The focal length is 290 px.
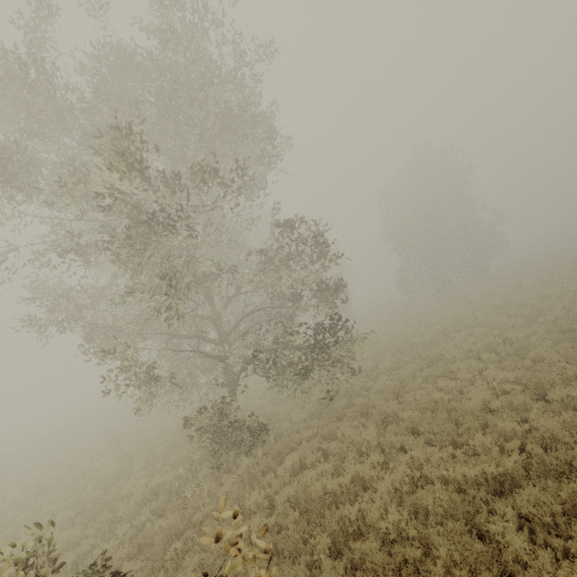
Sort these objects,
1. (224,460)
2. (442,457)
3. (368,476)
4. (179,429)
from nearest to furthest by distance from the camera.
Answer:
1. (368,476)
2. (442,457)
3. (224,460)
4. (179,429)

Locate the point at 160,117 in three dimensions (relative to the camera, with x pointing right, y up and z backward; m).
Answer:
(-4.53, 6.06, -10.23)

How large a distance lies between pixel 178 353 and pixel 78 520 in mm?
7863

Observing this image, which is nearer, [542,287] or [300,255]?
[300,255]

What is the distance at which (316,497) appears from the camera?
665 cm

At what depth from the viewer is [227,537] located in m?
2.83

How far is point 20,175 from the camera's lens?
9.96 meters

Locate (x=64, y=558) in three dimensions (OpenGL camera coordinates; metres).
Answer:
(-5.82, -7.02, -7.50)

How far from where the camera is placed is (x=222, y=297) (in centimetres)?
1145

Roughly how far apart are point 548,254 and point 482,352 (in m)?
33.5

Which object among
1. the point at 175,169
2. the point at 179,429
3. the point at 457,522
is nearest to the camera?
the point at 457,522

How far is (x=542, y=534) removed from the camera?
4.68m

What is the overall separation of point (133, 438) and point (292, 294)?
13765 millimetres

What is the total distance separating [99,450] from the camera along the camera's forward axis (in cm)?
1720

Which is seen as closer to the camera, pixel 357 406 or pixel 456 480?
pixel 456 480

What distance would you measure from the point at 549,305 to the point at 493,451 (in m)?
13.6

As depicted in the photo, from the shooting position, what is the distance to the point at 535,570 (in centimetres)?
407

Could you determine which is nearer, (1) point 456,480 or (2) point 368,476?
(1) point 456,480

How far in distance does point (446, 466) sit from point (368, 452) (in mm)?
2247

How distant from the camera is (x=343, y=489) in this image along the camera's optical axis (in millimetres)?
6832
